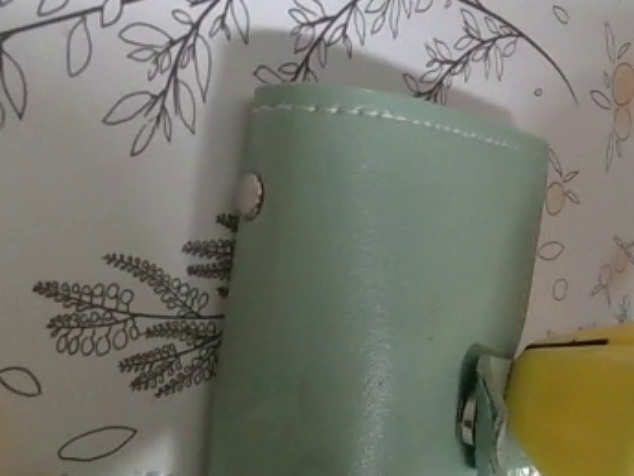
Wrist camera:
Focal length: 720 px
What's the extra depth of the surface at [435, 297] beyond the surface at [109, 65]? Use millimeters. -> 21 millimeters
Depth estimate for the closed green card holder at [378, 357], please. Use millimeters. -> 107 millimeters
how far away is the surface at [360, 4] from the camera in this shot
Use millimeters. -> 123 millimeters
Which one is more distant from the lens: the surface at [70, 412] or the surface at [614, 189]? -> the surface at [614, 189]
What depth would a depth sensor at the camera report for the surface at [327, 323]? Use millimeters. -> 102 millimeters
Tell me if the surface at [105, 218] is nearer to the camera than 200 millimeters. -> yes
